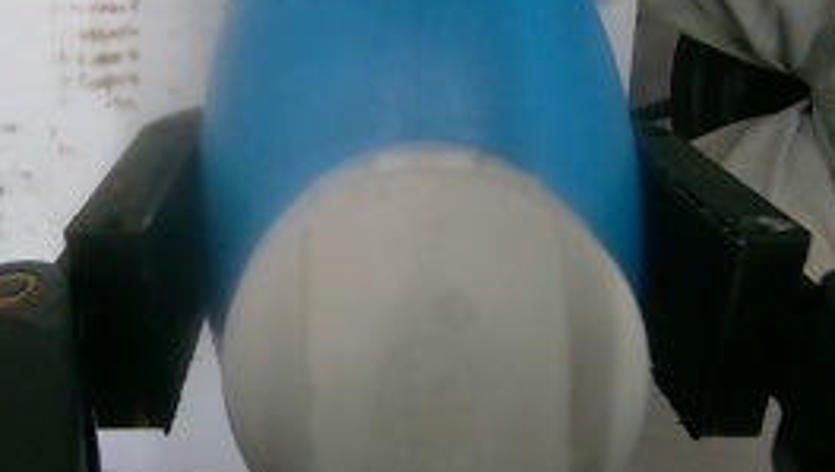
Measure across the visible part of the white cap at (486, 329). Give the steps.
True size ≈ 4.1 cm
Edges: (225, 333), (639, 327)
Size in the image = √((639 - 225)² + (333 - 327)²) = 414 px
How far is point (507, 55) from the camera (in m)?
0.077
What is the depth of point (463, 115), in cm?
7.1
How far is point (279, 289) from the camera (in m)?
0.064
